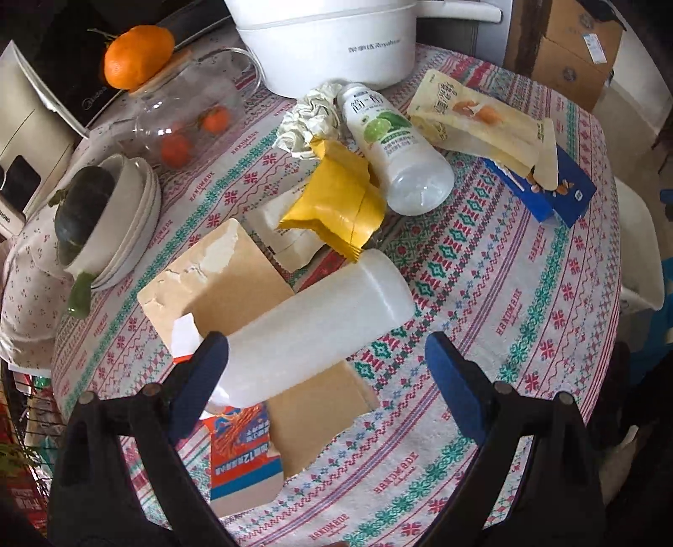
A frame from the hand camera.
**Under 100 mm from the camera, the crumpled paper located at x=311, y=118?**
No

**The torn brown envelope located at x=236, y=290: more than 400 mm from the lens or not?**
No

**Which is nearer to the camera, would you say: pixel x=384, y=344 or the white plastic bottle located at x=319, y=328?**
The white plastic bottle located at x=319, y=328

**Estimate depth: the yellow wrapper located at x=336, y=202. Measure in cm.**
13.7 cm

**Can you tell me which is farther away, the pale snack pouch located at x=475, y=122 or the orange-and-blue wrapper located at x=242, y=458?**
The pale snack pouch

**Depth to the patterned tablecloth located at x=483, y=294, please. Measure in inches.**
6.4 in

